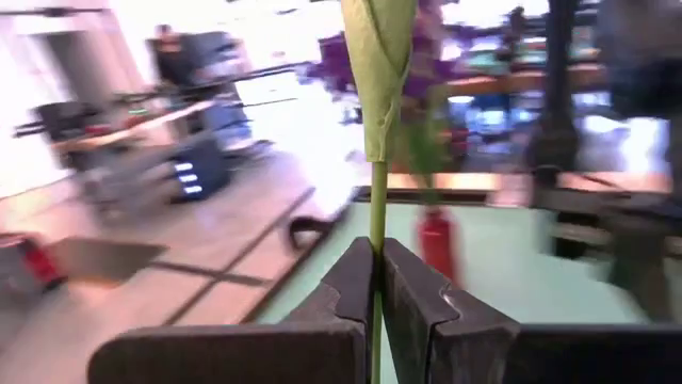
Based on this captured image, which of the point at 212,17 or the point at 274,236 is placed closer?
the point at 274,236

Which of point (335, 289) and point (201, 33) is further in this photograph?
point (201, 33)

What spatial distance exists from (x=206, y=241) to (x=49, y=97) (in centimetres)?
264.0

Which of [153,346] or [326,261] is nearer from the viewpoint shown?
[153,346]

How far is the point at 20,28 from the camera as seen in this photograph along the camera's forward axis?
3372 mm

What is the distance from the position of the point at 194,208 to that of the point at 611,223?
3431 mm

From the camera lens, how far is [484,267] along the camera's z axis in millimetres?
489

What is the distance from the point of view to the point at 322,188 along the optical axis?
3025mm

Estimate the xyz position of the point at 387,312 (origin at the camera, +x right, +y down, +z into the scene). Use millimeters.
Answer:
(11, 31, 91)

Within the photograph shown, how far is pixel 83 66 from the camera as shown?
3.645 meters

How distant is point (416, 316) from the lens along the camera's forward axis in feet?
0.219

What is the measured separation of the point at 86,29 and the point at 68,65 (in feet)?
1.400

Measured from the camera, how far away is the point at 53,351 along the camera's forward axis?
6.067 feet

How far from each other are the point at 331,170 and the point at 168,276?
170.9 cm

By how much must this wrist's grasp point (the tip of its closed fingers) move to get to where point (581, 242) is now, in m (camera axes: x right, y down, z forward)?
(0.146, 0.012, 0.116)

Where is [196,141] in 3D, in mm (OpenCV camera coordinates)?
(-1397, -509, 3250)

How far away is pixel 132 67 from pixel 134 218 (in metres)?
1.737

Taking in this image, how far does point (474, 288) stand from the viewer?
1.505 feet

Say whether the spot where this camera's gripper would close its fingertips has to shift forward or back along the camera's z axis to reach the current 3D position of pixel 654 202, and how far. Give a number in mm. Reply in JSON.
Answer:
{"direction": "forward", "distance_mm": 80}

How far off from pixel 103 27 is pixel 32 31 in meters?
0.610

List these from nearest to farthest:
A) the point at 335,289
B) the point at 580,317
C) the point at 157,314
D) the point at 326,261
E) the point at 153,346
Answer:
the point at 153,346
the point at 335,289
the point at 580,317
the point at 326,261
the point at 157,314

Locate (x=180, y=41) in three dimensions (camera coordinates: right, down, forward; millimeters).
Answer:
(-1709, -1607, 3570)

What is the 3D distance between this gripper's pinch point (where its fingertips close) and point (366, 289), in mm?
39

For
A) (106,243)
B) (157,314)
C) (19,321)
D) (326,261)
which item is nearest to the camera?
(326,261)

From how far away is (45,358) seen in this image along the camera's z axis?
180.9 centimetres

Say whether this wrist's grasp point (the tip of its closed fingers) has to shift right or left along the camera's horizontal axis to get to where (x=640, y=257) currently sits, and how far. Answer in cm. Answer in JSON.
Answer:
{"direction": "right", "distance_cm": 15.8}

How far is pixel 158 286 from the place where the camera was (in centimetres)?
220.6
